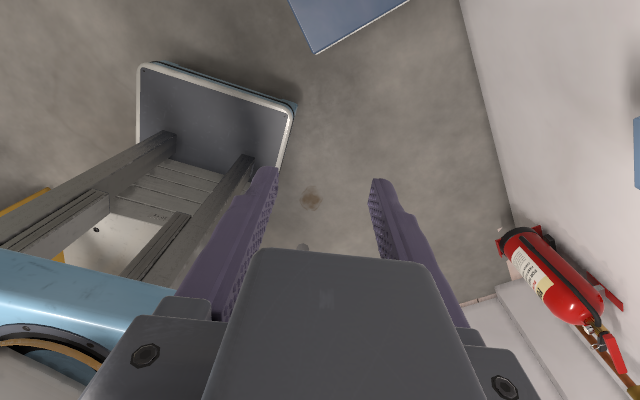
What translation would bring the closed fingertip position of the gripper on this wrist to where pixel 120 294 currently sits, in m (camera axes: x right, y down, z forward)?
(-0.171, 0.088, 0.078)

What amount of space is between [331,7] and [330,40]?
0.144 feet

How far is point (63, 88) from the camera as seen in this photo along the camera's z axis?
124.6 cm

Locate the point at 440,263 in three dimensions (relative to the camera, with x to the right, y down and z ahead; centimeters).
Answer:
(67.5, 35.6, 163.5)

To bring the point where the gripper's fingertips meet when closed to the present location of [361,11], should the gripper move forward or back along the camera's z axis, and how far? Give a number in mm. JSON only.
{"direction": "forward", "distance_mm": 276}

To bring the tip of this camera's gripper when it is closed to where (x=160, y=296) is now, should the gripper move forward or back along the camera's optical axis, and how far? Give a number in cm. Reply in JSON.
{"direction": "forward", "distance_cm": 8.8}

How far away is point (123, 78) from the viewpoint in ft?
4.00

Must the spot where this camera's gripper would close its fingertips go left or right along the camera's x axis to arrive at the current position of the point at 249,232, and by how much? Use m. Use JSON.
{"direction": "left", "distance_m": 0.028}

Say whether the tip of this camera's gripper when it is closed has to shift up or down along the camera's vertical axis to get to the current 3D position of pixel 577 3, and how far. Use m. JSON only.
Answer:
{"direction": "up", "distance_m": 0.384}

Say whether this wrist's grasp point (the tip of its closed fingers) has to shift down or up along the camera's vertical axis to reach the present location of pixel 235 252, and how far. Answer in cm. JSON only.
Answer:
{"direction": "down", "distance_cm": 2.6}

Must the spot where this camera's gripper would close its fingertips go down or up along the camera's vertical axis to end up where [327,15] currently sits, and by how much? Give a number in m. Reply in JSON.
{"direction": "up", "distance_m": 0.275}

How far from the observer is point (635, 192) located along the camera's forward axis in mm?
645

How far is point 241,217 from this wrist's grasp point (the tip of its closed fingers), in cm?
6.6

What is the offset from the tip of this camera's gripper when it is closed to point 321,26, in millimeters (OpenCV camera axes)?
(0, -263, 288)

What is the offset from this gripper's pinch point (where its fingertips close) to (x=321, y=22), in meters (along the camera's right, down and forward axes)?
(0.000, -0.267, 0.285)

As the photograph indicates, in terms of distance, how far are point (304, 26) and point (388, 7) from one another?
0.13 meters

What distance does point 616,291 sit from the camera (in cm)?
87.8

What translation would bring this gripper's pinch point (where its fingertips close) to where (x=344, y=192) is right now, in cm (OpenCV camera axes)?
(11.8, -2.9, 127.2)

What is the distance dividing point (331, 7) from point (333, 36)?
0.04m

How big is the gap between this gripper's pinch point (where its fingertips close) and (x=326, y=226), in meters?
1.38
